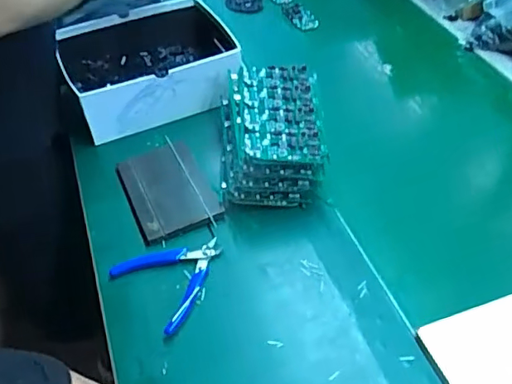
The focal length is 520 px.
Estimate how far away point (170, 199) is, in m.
0.673
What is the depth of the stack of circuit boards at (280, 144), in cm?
69.1
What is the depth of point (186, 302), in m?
0.586
